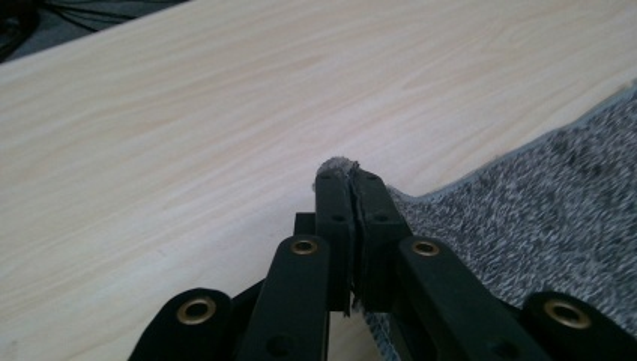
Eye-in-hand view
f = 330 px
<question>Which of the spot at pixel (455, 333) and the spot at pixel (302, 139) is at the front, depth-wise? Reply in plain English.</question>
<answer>The spot at pixel (455, 333), it seems.</answer>
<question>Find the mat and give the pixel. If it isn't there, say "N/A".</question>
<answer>(549, 218)</answer>
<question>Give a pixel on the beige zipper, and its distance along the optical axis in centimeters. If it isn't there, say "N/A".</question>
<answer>N/A</answer>
